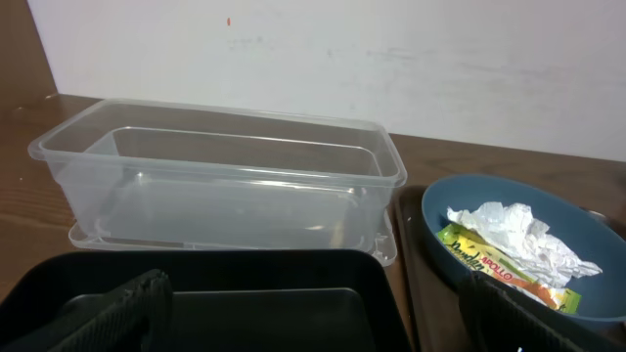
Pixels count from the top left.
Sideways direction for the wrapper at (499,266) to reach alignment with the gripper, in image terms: left.
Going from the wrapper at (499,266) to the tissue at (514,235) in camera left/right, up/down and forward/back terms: 0.032 m to the right, 0.026 m up and 0.027 m forward.
